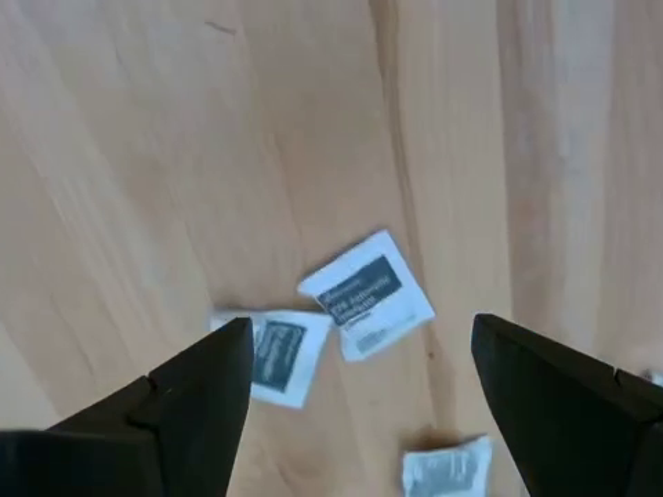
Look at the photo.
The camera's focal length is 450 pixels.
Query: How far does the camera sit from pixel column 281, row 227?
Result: About 18.9 cm from the camera.
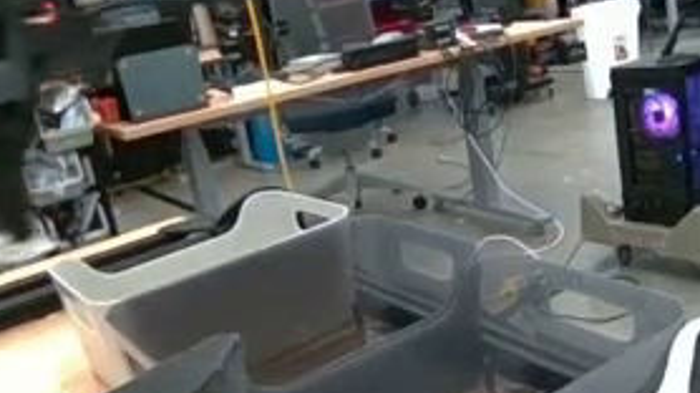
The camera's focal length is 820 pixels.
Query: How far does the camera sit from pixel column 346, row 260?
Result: About 59.3 cm from the camera.
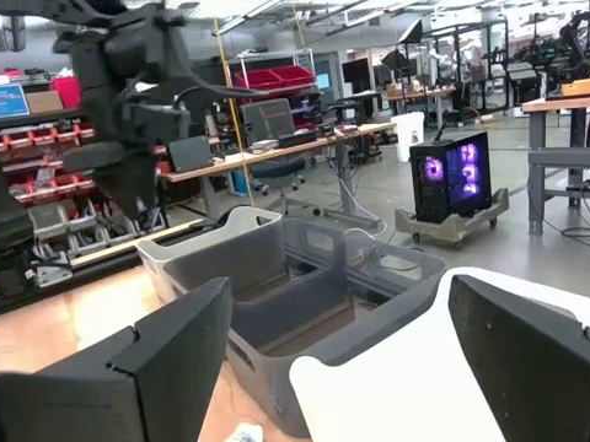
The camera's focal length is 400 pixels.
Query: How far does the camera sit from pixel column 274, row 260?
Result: About 59.0 cm from the camera.
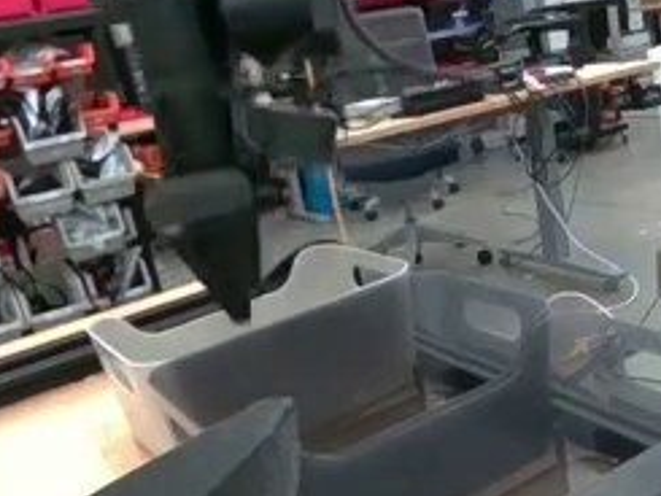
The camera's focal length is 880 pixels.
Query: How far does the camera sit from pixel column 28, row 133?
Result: About 201.1 cm from the camera.
